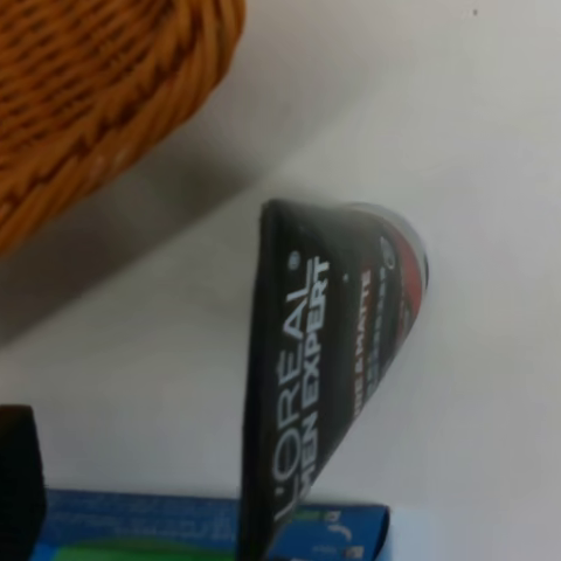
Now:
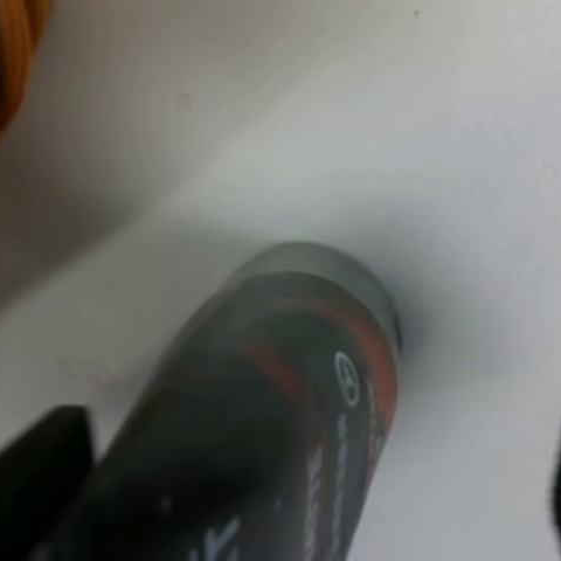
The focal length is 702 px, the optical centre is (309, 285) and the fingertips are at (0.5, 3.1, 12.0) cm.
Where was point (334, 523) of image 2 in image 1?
[375, 336]
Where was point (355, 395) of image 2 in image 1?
[392, 264]
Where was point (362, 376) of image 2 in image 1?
[397, 261]
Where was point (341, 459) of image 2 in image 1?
[381, 294]
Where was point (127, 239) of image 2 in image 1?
[243, 199]
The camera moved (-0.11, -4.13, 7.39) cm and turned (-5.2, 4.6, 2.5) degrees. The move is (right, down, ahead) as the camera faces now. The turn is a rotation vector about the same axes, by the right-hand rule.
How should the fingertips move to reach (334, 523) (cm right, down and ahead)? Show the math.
Same point in image 1: (375, 336)
Lens distortion: small
Corrected for the turn = (375, 336) rotated by (5.2, -4.6, -2.5) degrees = (319, 270)
Disparity in y = 270 - 523 = -253 px
Pixels from centre = 270 - 285 = -15 px
Depth = (focal length × move down - pixels from centre × move ahead) / disparity = (702 × (-4.13) - (-15) × 7.39) / (-253) = (-2899.26 - (-110.85)) / (-253) = -2788.41 / (-253) = 11.0 cm
Right of the camera = (x - centre x) × depth / focal length = (334 - 309) × 11.0 / 702 = 0.4 cm
Down from the camera = (y - centre y) × depth / focal length = (523 - 285) × 11.0 / 702 = 3.7 cm
Offset = (right, down, depth) - fingertips = (0.4, 3.7, 11.0) - (0.5, 3.1, 12.0) = (-0.1, 0.6, -1.0) cm
If I closed now, would that point be between the fingertips? yes
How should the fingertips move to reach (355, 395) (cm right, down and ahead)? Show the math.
Same point in image 1: (392, 264)
Lens distortion: small
Corrected for the turn = (392, 264) rotated by (5.2, -4.6, -2.5) degrees = (333, 198)
Disparity in y = 198 - 395 = -197 px
Pixels from centre = 198 - 285 = -87 px
Depth = (focal length × move down - pixels from centre × move ahead) / disparity = (702 × (-4.13) - (-87) × 7.39) / (-197) = (-2899.26 - (-642.93)) / (-197) = -2256.33 / (-197) = 11.5 cm
Right of the camera = (x - centre x) × depth / focal length = (355 - 309) × 11.5 / 702 = 0.8 cm
Down from the camera = (y - centre y) × depth / focal length = (395 - 285) × 11.5 / 702 = 1.8 cm
Offset = (right, down, depth) - fingertips = (0.8, 1.8, 11.5) - (0.5, 3.1, 12.0) = (0.3, -1.3, -0.5) cm
If I closed now, would that point be between the fingertips? maybe
